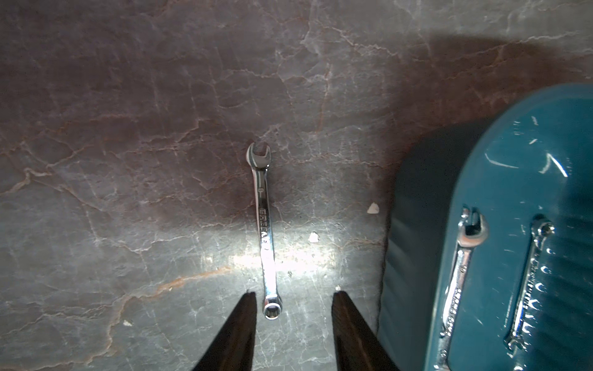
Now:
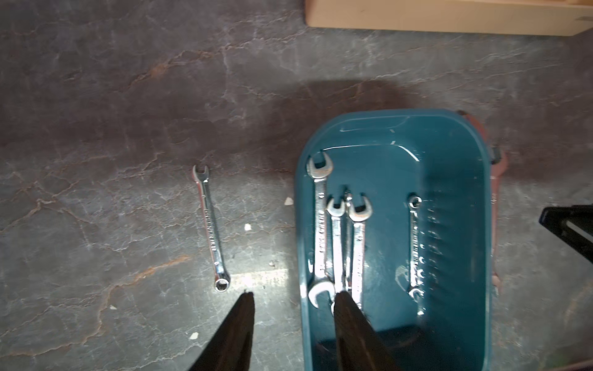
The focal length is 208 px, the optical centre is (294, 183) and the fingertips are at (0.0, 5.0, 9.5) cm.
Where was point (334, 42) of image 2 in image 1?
out of view
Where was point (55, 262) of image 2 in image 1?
[50, 257]
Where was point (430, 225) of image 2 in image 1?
[560, 263]
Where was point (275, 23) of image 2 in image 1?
out of view
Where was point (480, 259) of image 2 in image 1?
out of view
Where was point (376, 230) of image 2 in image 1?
[485, 260]
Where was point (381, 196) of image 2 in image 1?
[499, 215]
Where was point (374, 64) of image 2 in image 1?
[530, 16]
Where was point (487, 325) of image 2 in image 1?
out of view
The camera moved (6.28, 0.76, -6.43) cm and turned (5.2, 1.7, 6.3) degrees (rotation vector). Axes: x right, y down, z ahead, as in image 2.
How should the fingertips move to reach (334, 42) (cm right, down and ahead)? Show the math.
Same point in image 1: out of view, so can't triangulate
Depth ≈ 21.7 cm
Right of the camera ≈ 4.2 cm
Down from the camera ≈ -13.8 cm
Offset = (right, down, depth) − fingertips = (4.2, -13.8, 21.7) − (0.0, 5.0, 9.5) = (4.2, -18.8, 12.2) cm
Between the fingers? no
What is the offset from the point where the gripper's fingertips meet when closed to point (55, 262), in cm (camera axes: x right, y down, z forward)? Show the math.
Same point in image 1: (50, 257)
Lens distortion: small
With the camera's turn undone = (50, 257) rotated by (-5.2, -1.7, -6.3) degrees = (35, 312)
Parallax in y = 312 − 262 = 50 px
Pixels from centre = 312 − 183 = 129 px
Depth = (focal length × move down − pixels from centre × move ahead) / parallax = (208 × 0.76 − 129 × (-6.43)) / 50 = (158.08 − (-829.47)) / 50 = 987.55 / 50 = 19.8 cm
Right of the camera ≈ -22.9 cm
Down from the camera ≈ 7.0 cm
Offset = (right, down, depth) − fingertips = (-22.9, 7.0, 19.8) − (0.0, 5.0, 9.5) = (-22.9, 2.0, 10.3) cm
Between the fingers? no
